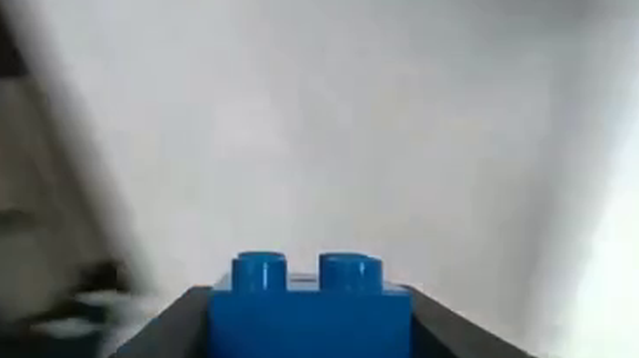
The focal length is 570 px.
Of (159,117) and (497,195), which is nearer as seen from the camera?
(497,195)

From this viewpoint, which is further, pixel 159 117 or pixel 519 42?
pixel 159 117

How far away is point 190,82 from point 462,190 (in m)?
0.114

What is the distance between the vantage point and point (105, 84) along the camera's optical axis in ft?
0.835

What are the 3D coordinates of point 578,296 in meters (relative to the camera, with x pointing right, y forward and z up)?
(0.085, 0.198, -0.039)

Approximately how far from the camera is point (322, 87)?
0.203m

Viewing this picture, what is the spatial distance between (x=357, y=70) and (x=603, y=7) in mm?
70

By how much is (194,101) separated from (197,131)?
0.014 m

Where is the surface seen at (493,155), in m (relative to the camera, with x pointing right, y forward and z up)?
(0.054, 0.187, 0.007)

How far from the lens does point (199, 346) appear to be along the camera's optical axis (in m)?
0.081

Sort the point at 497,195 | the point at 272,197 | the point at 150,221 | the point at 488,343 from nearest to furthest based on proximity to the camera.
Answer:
the point at 488,343
the point at 497,195
the point at 272,197
the point at 150,221

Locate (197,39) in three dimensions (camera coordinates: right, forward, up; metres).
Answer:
(-0.048, 0.217, 0.054)

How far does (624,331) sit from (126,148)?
0.220 m

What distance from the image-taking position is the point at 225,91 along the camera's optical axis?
22.4cm

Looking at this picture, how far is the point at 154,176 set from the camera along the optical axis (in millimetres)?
272

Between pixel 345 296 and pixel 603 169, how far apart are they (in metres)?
0.116

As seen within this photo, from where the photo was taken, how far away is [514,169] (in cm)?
18.7

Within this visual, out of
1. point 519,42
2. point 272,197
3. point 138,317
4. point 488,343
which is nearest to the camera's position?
point 488,343

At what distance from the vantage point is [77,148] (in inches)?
11.44

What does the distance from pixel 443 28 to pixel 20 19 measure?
201 millimetres

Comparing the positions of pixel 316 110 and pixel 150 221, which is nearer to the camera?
pixel 316 110

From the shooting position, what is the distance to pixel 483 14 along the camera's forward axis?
0.168m

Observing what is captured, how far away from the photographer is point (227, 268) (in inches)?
11.06
